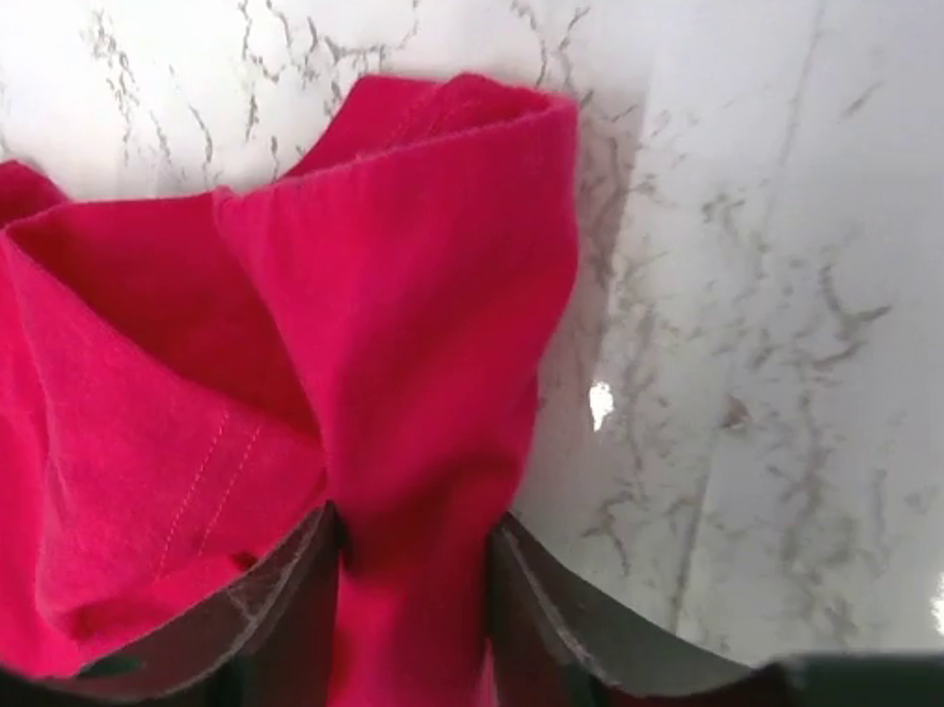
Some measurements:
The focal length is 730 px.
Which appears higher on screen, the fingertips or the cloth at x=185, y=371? the cloth at x=185, y=371
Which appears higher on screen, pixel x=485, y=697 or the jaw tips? the jaw tips
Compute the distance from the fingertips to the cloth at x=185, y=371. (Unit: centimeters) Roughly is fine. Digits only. 6
